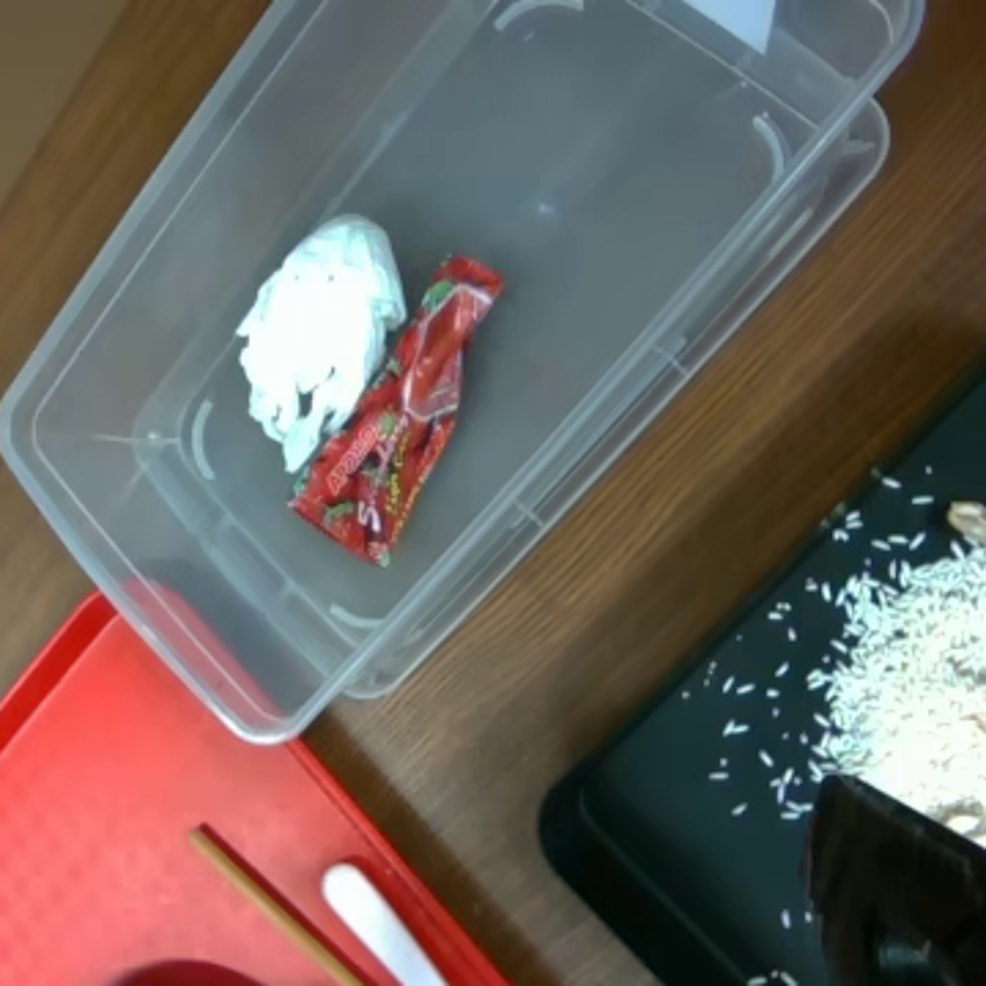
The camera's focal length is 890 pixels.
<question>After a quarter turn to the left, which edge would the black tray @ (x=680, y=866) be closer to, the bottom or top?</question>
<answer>Top</answer>
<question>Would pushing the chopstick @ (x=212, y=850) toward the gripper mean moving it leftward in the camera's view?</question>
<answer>No</answer>
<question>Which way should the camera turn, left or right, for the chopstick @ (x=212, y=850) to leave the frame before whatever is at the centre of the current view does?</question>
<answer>Right</answer>
